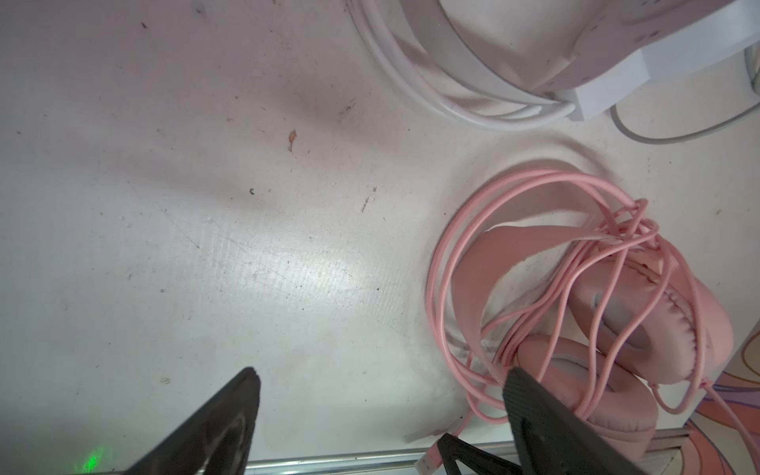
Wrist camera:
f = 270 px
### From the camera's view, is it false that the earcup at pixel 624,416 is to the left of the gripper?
Yes

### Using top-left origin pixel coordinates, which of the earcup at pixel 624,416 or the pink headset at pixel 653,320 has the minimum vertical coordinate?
The pink headset

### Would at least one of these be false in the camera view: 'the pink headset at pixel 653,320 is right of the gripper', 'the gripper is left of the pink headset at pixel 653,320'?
No

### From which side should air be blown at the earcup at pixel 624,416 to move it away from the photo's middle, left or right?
Left

